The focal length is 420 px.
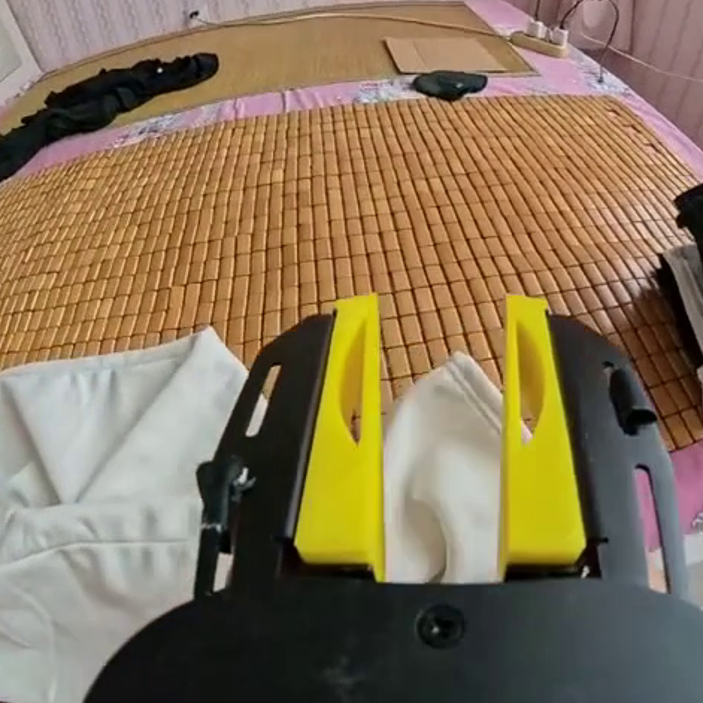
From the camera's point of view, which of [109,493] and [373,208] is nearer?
[109,493]

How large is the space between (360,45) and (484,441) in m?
1.22

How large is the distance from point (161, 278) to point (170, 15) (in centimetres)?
160.0

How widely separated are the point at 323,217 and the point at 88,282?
40.1 cm

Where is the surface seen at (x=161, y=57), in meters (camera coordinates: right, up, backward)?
(-0.752, 1.018, -1.235)

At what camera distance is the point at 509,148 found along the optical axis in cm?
69.1

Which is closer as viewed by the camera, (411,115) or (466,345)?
(466,345)

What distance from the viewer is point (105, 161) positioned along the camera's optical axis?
2.729ft

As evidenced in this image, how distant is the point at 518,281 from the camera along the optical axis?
20.33 inches

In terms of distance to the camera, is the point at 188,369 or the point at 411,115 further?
the point at 411,115

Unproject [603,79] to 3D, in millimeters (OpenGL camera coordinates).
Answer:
(677, 756, -855)

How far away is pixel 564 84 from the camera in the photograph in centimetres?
84.6

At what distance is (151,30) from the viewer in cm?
142.1

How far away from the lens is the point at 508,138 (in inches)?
27.95

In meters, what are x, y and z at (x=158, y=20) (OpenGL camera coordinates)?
(-0.926, 1.364, -1.388)

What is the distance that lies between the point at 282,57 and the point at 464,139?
0.73m

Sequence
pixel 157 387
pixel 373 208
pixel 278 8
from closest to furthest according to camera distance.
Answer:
pixel 157 387, pixel 373 208, pixel 278 8

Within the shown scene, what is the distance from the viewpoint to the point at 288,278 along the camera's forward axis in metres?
0.57

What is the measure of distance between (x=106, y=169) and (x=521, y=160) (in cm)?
87.9

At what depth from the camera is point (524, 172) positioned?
64.5 centimetres

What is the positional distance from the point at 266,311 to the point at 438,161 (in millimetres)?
410

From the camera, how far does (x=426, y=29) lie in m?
1.12

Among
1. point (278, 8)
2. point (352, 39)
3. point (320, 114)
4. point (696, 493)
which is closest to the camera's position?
point (696, 493)
